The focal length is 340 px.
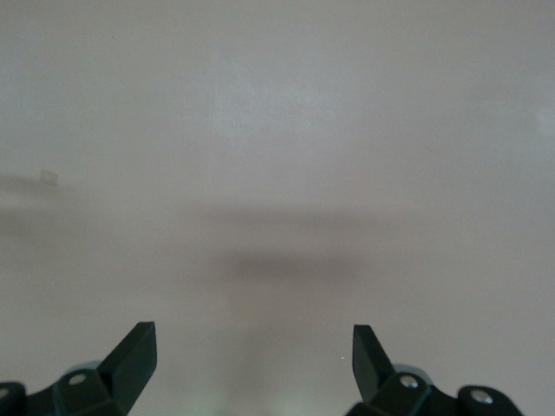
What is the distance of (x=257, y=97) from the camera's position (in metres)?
0.558

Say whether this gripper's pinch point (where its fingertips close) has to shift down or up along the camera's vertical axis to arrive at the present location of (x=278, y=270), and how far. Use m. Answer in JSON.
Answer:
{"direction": "down", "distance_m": 0.052}

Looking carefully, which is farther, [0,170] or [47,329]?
[47,329]

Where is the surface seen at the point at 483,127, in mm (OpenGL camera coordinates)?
(347, 139, -567)

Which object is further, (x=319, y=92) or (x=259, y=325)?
(x=259, y=325)

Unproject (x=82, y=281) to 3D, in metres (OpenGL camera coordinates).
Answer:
(-0.362, -0.132, -0.612)

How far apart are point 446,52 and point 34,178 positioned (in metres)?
0.732

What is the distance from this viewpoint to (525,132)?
0.568 meters

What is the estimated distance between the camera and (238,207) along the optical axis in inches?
23.19

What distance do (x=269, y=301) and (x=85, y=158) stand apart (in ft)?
1.345

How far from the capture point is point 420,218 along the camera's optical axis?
59.4 centimetres

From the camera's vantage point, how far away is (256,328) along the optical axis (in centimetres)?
62.8

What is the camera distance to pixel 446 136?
1.869ft

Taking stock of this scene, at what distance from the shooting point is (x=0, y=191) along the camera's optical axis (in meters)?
0.584

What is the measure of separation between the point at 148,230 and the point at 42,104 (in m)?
0.274

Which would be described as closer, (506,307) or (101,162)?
(101,162)

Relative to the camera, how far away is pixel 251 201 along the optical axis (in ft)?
1.927

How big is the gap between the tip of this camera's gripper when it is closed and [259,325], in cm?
49.1

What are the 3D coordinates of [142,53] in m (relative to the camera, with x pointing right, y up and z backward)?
(-0.225, 0.256, -0.546)

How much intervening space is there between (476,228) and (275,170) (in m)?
0.375

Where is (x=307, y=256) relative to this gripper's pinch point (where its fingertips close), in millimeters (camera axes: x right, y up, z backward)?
(61, -26, -441)

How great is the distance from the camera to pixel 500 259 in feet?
1.991

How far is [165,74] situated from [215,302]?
1.341 ft

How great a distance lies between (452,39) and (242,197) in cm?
43.4

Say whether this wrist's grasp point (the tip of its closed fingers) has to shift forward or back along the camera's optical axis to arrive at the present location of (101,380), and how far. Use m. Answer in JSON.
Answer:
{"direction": "back", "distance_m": 0.050}
